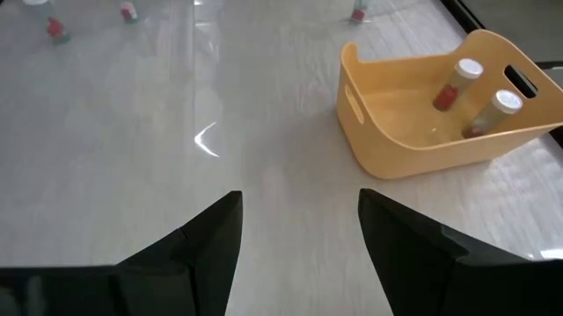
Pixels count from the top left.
Looking from the camera, how much further away is the surface at (265, 72) than the surface at (475, 194), in inches? Roughly is fine. Leave out the unit. 3
Tell which is farther away: the surface at (544, 159) or the surface at (208, 221). surface at (544, 159)
What's farther from the viewpoint: the surface at (160, 160) or the surface at (191, 66)? surface at (191, 66)
How far is the surface at (191, 66) located from the surface at (475, 194), in inches? Roughly is fine. Leave out the unit. 14
